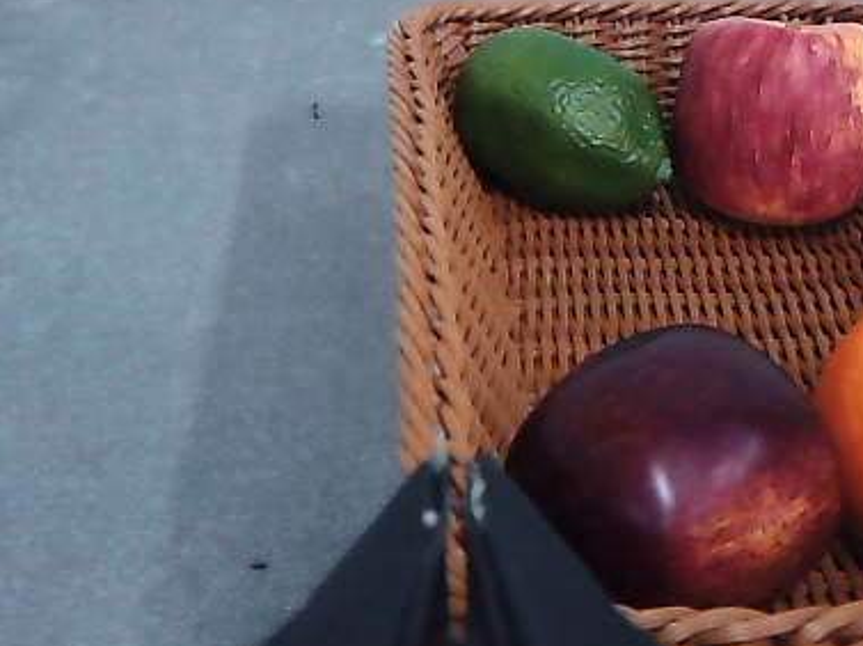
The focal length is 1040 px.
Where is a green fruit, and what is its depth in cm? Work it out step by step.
Position in the image: (559, 115)
Opposite edges: (457, 80), (669, 173)
Size in the image = √((669 − 457)² + (173 − 80)²) = 232 px
Real size ≈ 8.2 cm
Depth = focal length × real size / size in the image = 1040 × 8.2 / 232 = 36.8 cm
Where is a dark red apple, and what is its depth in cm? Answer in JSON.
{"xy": [681, 461], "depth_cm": 19.8}
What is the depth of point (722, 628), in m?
0.167
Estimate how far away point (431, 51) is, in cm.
37.9
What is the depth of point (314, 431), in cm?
29.8
